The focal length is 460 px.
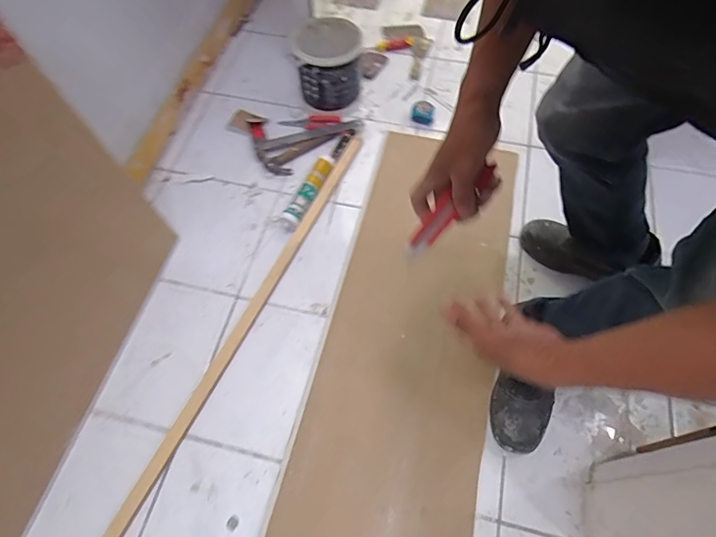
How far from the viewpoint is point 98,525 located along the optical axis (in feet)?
2.669

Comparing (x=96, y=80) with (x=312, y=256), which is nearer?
(x=96, y=80)

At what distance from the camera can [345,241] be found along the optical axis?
3.546 ft

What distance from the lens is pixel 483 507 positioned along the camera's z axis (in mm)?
824

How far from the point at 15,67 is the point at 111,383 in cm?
58.8

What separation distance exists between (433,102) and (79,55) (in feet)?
3.014

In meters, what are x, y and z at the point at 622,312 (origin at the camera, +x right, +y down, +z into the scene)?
(0.339, 0.057, 0.592)

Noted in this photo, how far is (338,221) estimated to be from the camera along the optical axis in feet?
3.705

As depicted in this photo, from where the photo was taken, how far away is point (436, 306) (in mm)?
995

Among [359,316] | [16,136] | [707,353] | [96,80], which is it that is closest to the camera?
[707,353]

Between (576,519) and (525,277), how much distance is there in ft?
1.580

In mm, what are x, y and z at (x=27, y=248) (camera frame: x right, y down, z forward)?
(-579, -36, 793)

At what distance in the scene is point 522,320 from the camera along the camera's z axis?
56.7 centimetres

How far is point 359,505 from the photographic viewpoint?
809 millimetres

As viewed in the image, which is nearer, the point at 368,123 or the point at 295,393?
the point at 295,393

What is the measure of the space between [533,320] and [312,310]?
55.9cm

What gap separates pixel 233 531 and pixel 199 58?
101.5 cm

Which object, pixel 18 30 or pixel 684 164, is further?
pixel 684 164

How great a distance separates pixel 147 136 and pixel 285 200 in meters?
0.367

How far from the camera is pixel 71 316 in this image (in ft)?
3.203

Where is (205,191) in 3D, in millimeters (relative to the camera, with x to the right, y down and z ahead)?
(-387, -194, 1156)

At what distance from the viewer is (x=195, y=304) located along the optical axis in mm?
1007

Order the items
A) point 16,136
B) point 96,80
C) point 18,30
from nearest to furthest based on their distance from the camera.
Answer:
1. point 18,30
2. point 16,136
3. point 96,80
